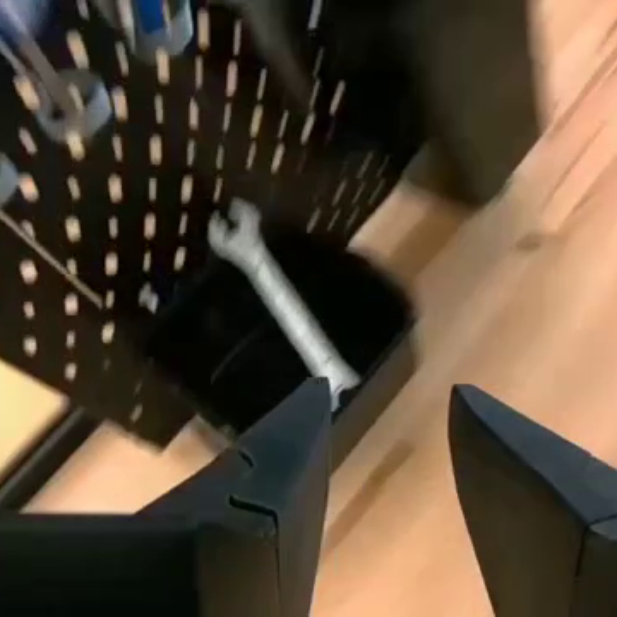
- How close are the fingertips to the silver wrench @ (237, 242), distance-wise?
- 19.3 centimeters
